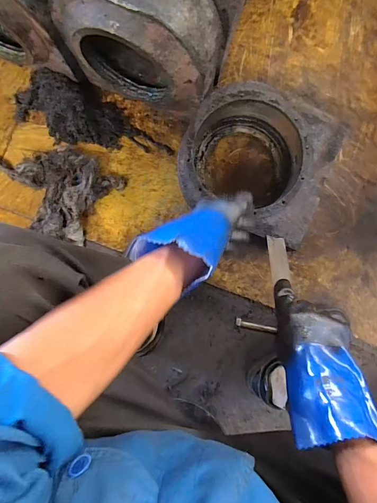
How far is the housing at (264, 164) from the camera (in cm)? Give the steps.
Opposite edges: (181, 141), (318, 202)
True span ≈ 33.0 cm
Span in pixels = √((318 - 181)² + (202 - 141)²) = 150 px
Focal length ≈ 310 px
Depth = focal length × true span / span in pixels = 310 × 33.0 / 150 = 68.2 cm
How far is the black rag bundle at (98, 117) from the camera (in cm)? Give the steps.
Opposite edges: (18, 92), (173, 153)
True span ≈ 38.8 cm
Span in pixels = √((173 - 18)² + (153 - 92)²) = 167 px
Depth = focal length × true span / span in pixels = 310 × 38.8 / 167 = 72.0 cm
